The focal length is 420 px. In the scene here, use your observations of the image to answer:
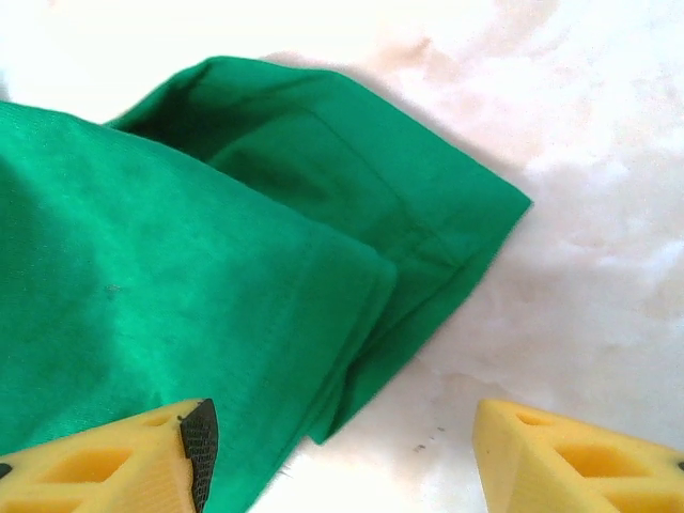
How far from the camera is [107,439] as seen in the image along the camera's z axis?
7.2 cm

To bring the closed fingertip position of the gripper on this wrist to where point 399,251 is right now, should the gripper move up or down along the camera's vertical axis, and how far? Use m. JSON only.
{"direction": "up", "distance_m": 0.038}

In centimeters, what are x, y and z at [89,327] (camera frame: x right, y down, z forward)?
(-8.4, 2.2, 13.8)

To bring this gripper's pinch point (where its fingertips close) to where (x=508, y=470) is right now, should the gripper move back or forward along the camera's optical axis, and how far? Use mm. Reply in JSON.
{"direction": "back", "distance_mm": 18}

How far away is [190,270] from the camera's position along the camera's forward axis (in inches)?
4.87

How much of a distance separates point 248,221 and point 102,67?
18.2 centimetres

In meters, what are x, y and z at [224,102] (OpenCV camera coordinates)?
(-0.047, -0.064, 0.168)

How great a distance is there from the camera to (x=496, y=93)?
5.42 inches

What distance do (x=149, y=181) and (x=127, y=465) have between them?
0.257 ft

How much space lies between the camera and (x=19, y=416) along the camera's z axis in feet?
0.453

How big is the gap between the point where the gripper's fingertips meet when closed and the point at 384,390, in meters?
0.039

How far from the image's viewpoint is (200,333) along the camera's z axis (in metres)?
0.128

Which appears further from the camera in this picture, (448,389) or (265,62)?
(265,62)

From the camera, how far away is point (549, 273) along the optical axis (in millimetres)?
119

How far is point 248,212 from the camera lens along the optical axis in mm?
119

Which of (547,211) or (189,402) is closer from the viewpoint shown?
(189,402)

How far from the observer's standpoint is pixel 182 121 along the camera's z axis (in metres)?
0.175

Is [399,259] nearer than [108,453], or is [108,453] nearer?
[108,453]

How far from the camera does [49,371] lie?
13.9 cm

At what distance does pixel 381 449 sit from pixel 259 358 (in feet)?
0.150

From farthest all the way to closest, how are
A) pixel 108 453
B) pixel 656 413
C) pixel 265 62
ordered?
pixel 265 62, pixel 656 413, pixel 108 453

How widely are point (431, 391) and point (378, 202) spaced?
2.46 inches

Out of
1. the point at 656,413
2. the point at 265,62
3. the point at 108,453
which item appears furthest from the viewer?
the point at 265,62

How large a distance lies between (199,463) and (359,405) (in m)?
0.057

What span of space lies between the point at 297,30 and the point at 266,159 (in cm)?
6.4

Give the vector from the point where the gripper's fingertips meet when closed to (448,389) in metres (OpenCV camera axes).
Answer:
(0.030, 0.002, 0.029)

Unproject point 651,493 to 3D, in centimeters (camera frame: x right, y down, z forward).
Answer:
(4.3, 3.2, 5.7)
